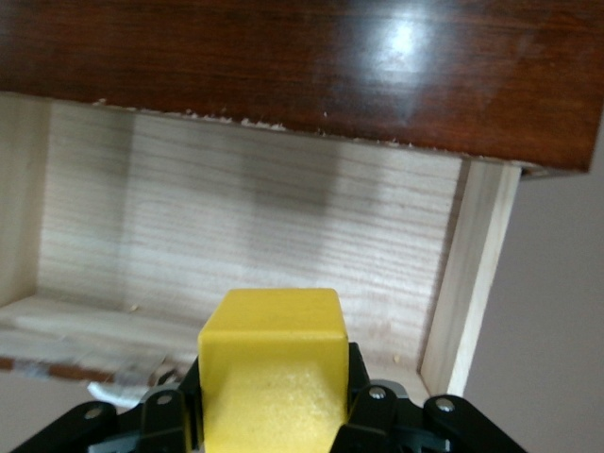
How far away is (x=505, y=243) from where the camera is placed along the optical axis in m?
0.34

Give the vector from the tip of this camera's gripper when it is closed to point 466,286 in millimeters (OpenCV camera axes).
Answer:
(109, -24, 56)

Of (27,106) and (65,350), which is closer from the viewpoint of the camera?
(65,350)

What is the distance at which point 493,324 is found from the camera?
35.3 centimetres

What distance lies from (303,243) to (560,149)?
16.2 centimetres

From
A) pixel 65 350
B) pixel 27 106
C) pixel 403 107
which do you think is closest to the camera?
pixel 403 107

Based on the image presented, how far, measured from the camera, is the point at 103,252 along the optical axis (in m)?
0.27

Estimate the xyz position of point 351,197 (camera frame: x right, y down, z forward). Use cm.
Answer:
(3.3, -2.1, 25.5)

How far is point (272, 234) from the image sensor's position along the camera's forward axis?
0.26 meters

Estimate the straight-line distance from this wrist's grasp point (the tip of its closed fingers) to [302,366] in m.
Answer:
0.04

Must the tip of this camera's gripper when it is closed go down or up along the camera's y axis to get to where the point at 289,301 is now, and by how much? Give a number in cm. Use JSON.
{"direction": "up", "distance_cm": 2.9}

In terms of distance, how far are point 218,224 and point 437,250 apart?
15.6 centimetres

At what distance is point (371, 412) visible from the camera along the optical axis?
10.5cm

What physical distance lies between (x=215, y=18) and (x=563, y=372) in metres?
0.42

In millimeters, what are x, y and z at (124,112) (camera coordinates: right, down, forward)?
(-129, -82, 259)

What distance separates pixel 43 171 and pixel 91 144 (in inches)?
1.65

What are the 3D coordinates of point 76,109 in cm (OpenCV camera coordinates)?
(-16.6, -8.7, 26.4)

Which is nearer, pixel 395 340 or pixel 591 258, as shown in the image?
pixel 395 340

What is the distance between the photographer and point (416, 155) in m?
0.25

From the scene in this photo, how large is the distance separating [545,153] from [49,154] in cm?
31.0

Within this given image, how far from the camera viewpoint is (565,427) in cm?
36.4

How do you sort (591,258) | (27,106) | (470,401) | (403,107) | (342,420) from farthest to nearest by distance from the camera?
(470,401), (591,258), (27,106), (403,107), (342,420)

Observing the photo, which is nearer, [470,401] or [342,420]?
[342,420]

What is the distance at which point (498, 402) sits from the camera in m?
0.36

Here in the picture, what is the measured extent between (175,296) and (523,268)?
1.018 feet

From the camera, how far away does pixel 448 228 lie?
0.25m

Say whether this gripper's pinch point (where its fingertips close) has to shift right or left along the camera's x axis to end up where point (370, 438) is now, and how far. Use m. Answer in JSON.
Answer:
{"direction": "right", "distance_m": 0.027}
